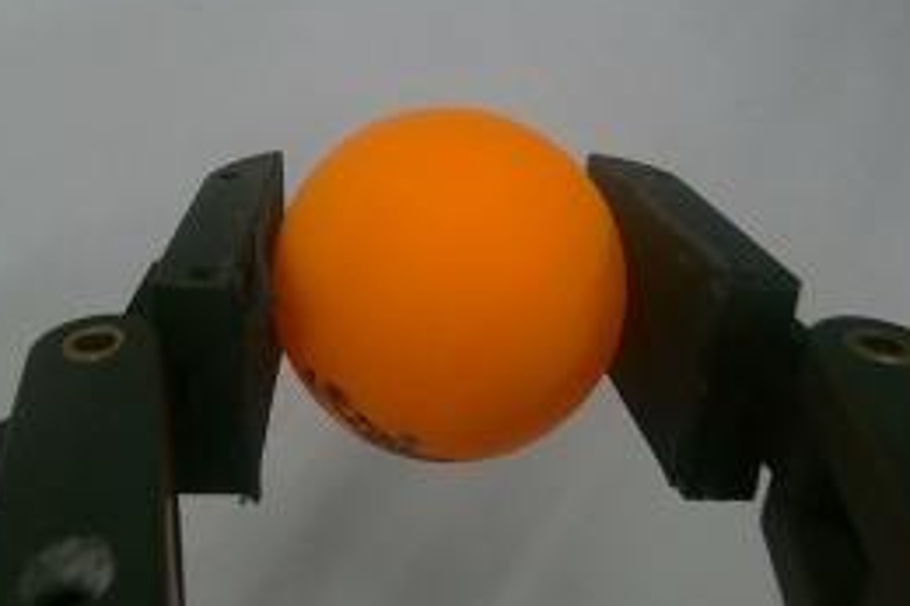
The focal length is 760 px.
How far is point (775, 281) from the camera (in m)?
0.073
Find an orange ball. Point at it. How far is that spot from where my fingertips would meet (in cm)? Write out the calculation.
Where the fingertips would meet: at (425, 220), depth ≈ 11.2 cm
Orange ball: at (446, 250), depth ≈ 7.9 cm
Ahead = object depth − fingertip depth = 7.9 − 11.2 = -3.3 cm
Right of the fingertips ≈ -0.1 cm
Down from the fingertips ≈ 0.3 cm
Total distance = √(ahead² + right² + down²) = √((-3.3)² + (-0.1)² + 0.3²) = 3.3 cm
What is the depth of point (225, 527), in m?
0.140
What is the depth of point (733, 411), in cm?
7.7
